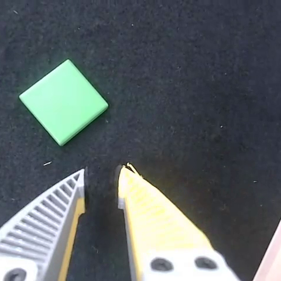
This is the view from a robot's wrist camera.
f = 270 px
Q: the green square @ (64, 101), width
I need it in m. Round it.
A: 0.03 m.
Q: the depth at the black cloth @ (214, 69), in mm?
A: 159 mm.
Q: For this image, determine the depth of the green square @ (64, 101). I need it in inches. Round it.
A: 6 in.
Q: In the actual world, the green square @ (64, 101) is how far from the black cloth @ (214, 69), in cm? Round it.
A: 9 cm.
